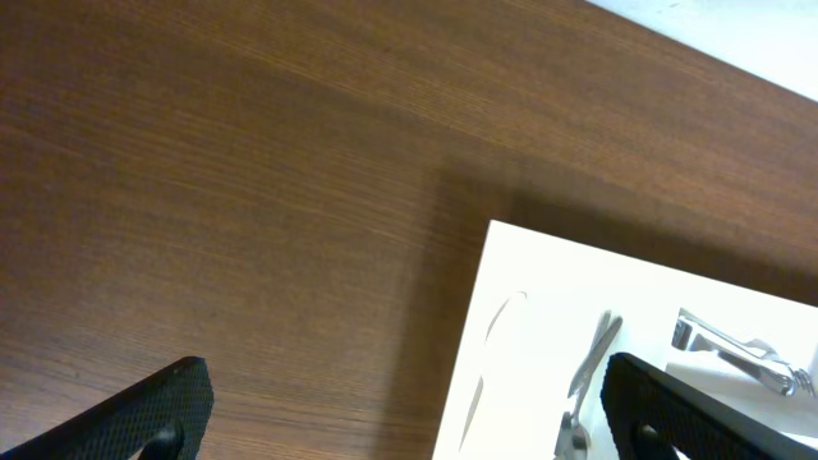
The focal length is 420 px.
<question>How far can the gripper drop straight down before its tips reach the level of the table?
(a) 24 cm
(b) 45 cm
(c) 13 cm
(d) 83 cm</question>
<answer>a</answer>
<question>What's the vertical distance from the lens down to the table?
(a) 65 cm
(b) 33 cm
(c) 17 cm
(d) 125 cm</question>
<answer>b</answer>
